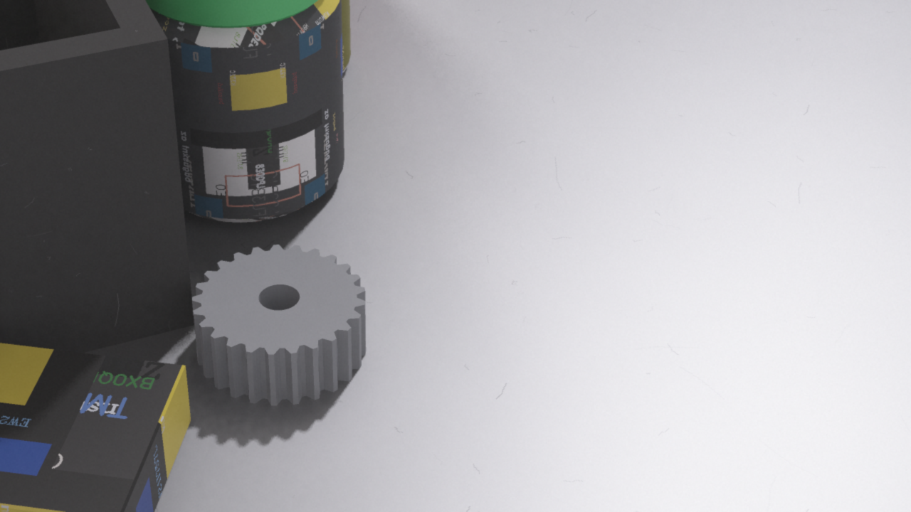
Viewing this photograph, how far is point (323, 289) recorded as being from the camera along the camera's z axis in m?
0.588

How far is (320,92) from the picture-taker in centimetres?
63.4

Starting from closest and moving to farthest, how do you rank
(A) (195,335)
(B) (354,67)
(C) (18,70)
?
(C) (18,70) → (A) (195,335) → (B) (354,67)

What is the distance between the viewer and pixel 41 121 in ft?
1.746

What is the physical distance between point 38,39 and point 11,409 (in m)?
0.245

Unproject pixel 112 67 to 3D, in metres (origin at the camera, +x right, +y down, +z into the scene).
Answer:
(-0.109, -0.060, 0.531)

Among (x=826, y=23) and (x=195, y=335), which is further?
(x=826, y=23)

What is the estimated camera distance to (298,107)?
24.71 inches

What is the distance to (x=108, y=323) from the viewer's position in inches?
23.26

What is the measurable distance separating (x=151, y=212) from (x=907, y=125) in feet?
1.114

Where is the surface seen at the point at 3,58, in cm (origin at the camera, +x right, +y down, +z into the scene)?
(-14.1, -6.2, 52.2)

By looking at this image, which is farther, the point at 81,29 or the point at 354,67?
the point at 354,67

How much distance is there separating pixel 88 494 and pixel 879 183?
35.5cm

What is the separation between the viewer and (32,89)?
524 mm

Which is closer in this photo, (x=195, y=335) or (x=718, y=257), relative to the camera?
(x=195, y=335)

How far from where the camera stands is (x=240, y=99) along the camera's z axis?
61.5 cm

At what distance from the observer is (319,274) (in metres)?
0.595

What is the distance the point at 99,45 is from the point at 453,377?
168mm

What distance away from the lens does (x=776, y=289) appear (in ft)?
2.073

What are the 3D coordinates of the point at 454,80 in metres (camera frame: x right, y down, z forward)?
(0.000, -0.078, 0.743)

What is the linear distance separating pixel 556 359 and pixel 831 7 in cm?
29.7

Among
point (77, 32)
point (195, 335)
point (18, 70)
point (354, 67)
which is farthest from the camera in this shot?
point (354, 67)

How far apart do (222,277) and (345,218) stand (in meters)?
0.082
